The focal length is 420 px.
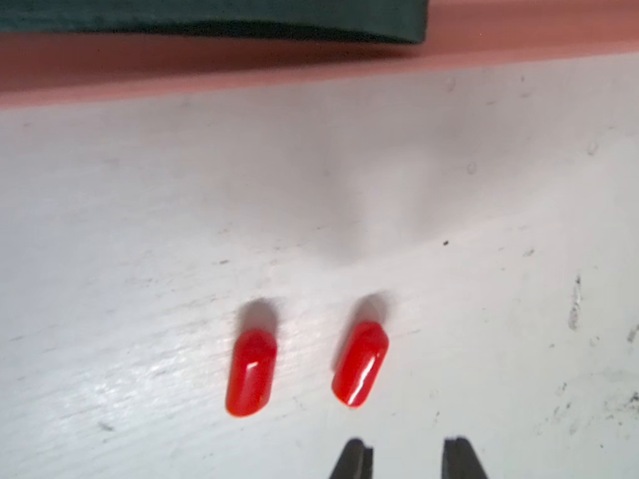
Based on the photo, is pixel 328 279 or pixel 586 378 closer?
pixel 328 279

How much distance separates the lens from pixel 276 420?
143mm

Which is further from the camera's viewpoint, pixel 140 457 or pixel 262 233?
pixel 140 457

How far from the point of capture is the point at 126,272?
119 mm

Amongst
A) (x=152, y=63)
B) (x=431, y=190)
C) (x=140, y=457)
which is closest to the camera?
(x=152, y=63)

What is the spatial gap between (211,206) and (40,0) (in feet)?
0.161

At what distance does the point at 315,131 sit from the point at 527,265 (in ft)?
0.260

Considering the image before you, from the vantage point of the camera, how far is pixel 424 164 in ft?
0.373

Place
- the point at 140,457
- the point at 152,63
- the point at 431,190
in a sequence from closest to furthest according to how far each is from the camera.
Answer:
the point at 152,63 → the point at 431,190 → the point at 140,457

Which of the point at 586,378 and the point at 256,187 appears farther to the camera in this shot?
the point at 586,378

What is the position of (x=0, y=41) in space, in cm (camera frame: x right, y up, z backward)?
(-6.1, 3.7, -9.6)

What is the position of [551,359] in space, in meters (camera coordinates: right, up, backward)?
(0.086, -0.042, -0.146)

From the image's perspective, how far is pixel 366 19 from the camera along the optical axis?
80 millimetres

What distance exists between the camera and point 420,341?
0.450ft

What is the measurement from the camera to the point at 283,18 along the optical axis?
0.081 metres

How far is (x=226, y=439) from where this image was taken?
5.67 inches

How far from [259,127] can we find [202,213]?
1.00 inches

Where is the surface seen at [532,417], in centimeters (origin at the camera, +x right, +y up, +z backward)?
(8.4, -6.5, -15.6)

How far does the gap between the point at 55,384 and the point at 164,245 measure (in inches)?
1.88

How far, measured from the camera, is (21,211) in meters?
0.112

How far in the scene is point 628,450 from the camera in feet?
0.564

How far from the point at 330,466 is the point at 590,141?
0.133 m
